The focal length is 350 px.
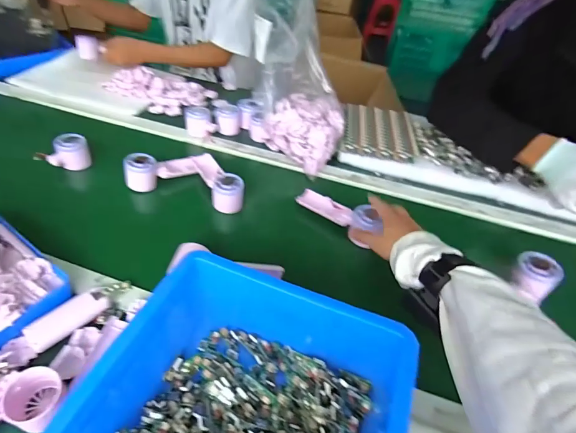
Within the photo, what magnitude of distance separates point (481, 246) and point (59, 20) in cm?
127.8

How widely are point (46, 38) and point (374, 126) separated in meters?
0.978

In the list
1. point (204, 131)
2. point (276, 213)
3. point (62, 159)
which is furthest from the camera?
point (276, 213)

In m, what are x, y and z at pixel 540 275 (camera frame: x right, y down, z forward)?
(0.375, 0.089, 0.568)

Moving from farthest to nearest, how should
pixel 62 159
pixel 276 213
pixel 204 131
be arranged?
pixel 276 213
pixel 204 131
pixel 62 159

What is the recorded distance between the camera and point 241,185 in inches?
24.78

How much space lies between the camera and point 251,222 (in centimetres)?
88.8

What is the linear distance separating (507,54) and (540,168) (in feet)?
0.886

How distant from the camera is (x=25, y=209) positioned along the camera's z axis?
3.314 feet

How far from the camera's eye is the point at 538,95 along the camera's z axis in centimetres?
79.7

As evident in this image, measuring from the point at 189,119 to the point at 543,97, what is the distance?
763mm

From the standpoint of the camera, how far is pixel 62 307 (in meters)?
0.434

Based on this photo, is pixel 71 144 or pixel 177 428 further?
pixel 71 144

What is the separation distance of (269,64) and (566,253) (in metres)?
0.697

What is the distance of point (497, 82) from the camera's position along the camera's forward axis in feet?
2.594

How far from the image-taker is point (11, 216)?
3.213 ft

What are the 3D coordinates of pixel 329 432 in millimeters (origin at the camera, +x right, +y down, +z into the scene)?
(41, 224, 363)

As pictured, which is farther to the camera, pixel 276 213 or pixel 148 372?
pixel 276 213

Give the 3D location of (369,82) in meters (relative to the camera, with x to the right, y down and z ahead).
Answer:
(0.310, -0.519, 1.410)

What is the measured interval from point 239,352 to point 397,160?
21.59 inches

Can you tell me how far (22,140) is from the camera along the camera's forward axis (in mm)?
968

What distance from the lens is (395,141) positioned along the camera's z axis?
81.9 cm

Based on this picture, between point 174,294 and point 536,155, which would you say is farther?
point 536,155
